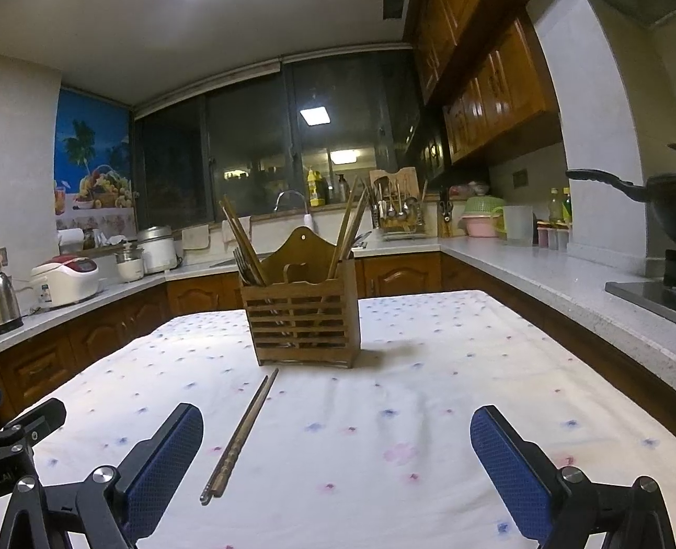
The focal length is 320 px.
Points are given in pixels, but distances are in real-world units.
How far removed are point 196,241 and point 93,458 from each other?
1999 mm

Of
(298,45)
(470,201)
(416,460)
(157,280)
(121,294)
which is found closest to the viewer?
(416,460)

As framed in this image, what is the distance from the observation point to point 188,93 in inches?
79.39

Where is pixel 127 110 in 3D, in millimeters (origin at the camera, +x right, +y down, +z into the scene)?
(-1699, -1414, 1977)

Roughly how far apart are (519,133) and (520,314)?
0.855 meters

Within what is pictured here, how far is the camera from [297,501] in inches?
7.09

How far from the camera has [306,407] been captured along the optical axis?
0.309 m

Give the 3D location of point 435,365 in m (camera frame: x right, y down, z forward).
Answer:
(0.118, 0.107, 0.365)

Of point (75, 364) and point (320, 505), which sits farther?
point (75, 364)

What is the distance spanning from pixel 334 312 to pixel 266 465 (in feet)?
0.680

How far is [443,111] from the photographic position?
5.953ft

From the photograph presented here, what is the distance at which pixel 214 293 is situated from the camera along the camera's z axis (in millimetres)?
1521

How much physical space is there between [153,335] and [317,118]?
1.876 m

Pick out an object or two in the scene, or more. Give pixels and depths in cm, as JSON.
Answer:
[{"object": "tabletop", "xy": [433, 529], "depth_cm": 14.1}, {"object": "holder", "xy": [301, 311], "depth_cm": 40.1}]

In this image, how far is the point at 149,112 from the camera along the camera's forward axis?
2057 millimetres

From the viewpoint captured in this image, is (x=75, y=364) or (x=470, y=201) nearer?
(x=75, y=364)

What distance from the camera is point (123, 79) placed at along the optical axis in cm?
158.6

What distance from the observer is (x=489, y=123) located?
3.835 feet
